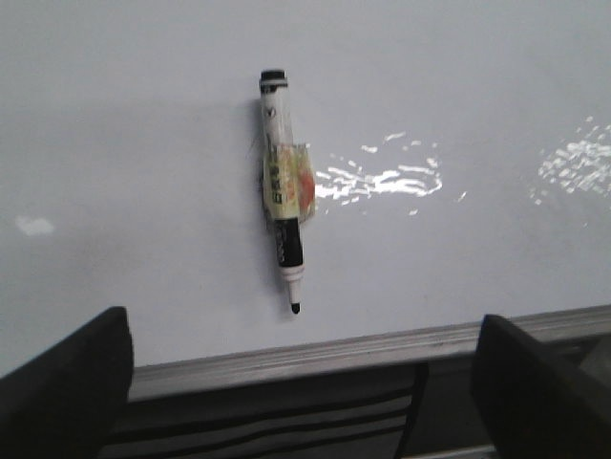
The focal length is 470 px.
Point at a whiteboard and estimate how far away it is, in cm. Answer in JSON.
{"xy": [452, 120], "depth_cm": 28.2}
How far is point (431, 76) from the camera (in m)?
0.278
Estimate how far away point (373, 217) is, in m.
0.282
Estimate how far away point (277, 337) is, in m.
0.284
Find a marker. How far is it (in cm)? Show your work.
Pixel: (283, 203)
Endpoints: (263, 193), (296, 190)
Apparent size = sqrt((296 - 263)**2 + (193 - 190)**2) = 33 px
Physical size ~ 1.9 cm
Depth = focal length * physical size / apparent size = 470 * 1.9 / 33 = 27.1 cm
